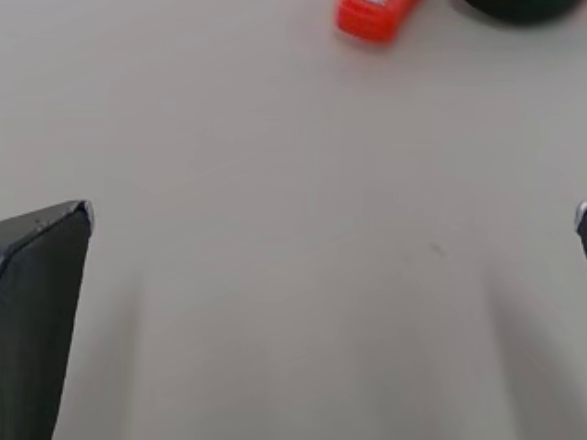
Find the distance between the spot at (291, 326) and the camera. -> About 13.9 centimeters
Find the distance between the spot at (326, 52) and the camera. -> About 19.0 centimeters
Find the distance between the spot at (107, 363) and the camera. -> About 13.3 centimeters
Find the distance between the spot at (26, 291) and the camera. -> About 7.8 centimeters
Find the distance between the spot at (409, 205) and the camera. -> About 15.8 centimeters
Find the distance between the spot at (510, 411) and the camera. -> About 13.1 centimeters
